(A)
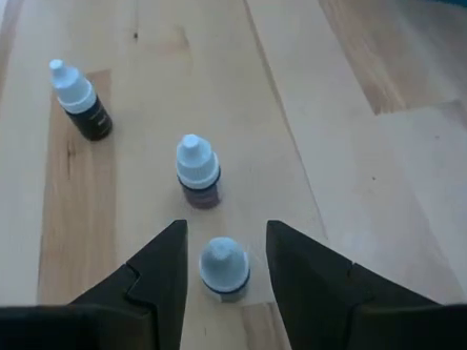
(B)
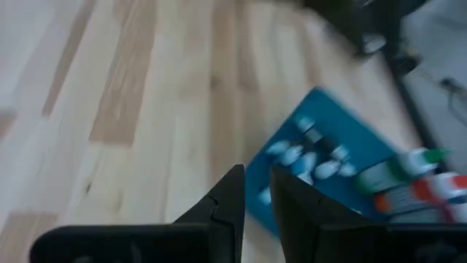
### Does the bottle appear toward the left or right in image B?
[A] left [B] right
B

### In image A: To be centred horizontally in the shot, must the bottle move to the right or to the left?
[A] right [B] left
A

